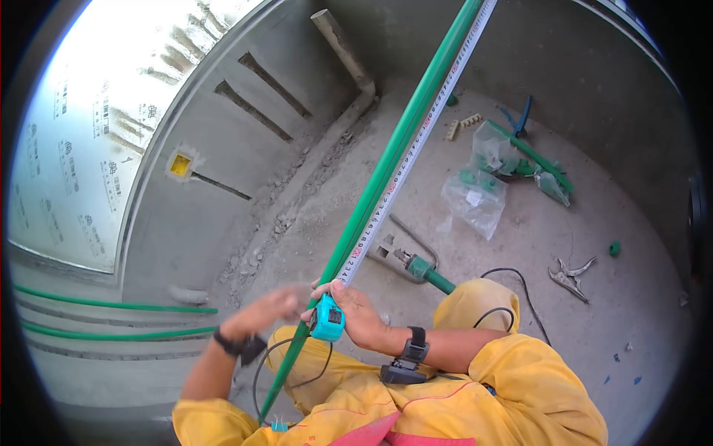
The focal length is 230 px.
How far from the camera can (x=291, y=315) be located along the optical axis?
426mm

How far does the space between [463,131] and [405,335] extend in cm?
76.0

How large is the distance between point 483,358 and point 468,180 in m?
0.538

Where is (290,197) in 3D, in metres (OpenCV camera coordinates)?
(-0.316, -0.155, 1.057)

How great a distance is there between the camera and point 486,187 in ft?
2.014

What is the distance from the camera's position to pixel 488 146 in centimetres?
55.5

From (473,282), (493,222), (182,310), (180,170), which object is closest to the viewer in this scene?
(473,282)

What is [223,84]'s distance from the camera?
0.666 m

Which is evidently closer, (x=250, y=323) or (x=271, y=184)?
(x=250, y=323)

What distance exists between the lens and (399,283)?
2.416ft

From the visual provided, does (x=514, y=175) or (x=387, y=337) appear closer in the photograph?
(x=387, y=337)

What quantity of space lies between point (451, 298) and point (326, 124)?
3.356 feet

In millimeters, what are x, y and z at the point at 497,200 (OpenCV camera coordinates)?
(419, -88, 584)

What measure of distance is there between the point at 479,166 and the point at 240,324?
0.740m

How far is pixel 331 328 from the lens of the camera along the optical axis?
290mm

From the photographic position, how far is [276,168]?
3.564 ft

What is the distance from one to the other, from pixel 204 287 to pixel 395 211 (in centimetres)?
114.7

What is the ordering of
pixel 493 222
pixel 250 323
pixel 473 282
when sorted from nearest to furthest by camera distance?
pixel 250 323 < pixel 473 282 < pixel 493 222

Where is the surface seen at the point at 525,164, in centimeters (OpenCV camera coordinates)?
(57.0, -22.1, 59.1)

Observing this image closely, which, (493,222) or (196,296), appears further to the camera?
(196,296)

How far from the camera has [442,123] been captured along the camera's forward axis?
784 millimetres

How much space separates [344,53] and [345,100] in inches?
13.68

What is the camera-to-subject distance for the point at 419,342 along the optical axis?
0.970 ft
